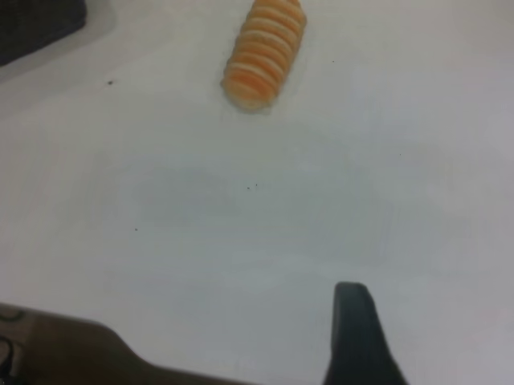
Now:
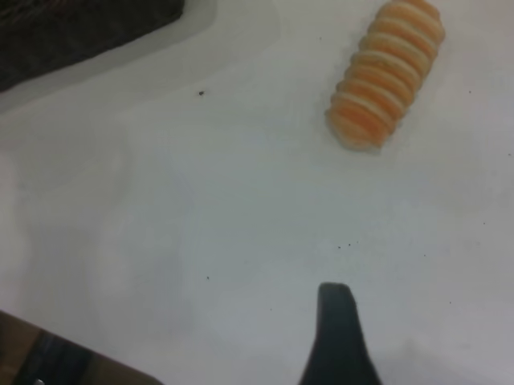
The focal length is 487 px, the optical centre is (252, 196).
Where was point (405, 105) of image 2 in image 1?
[284, 71]
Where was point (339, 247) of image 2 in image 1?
[248, 188]
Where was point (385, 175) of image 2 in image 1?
[278, 128]
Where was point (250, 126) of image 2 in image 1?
[159, 104]
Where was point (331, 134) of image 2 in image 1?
[229, 103]
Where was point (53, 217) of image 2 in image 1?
out of view
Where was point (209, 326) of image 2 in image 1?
[144, 269]
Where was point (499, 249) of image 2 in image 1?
[373, 171]
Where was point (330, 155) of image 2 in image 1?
[230, 119]
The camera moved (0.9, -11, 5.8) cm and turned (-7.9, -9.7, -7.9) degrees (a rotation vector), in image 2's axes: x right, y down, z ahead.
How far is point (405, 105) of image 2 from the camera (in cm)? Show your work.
Match in image 1: (284, 71)
Lens distortion: small
With the camera's turn undone = (284, 71) rotated by (7.9, 9.7, 7.9) degrees = (395, 3)
Parallax in y = 3 - 105 = -102 px
Pixels from centre = 3 - 196 = -193 px
Depth = (focal length * move down - pixels from centre * move ahead) / parallax = (487 * (-11) - (-193) * 5.8) / (-102) = (-5357 - (-1119.4)) / (-102) = -4237.6 / (-102) = 41.5 cm
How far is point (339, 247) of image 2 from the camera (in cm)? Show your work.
Match in image 1: (248, 188)
Lens distortion: small
With the camera's turn undone = (248, 188) rotated by (7.9, 9.7, 7.9) degrees = (337, 125)
Parallax in y = 125 - 247 = -122 px
Pixels from centre = 125 - 196 = -71 px
Depth = (focal length * move down - pixels from centre * move ahead) / parallax = (487 * (-11) - (-71) * 5.8) / (-122) = (-5357 - (-411.8)) / (-122) = -4945.2 / (-122) = 40.5 cm
